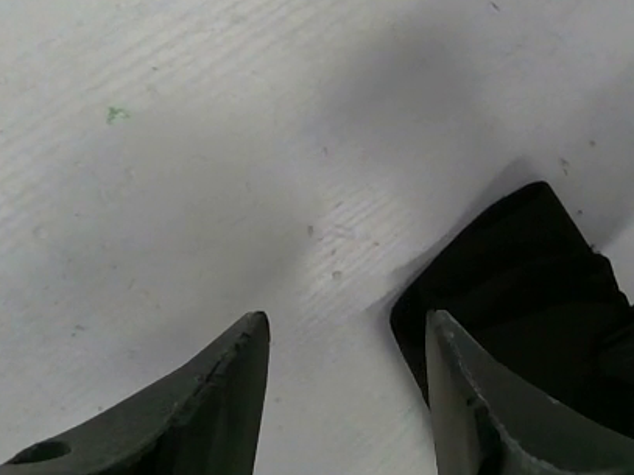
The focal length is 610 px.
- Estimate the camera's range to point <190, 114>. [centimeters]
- 19.2 centimeters
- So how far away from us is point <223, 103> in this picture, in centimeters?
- 19.3 centimeters
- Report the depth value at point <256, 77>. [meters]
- 0.194 meters
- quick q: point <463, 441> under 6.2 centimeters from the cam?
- no
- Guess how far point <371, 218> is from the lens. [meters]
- 0.211 meters
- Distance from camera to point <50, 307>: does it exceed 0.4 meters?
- no
